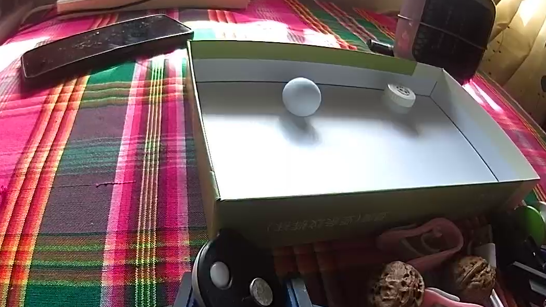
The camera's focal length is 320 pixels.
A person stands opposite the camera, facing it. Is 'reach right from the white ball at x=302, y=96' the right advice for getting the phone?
yes
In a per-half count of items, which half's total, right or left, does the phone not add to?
right
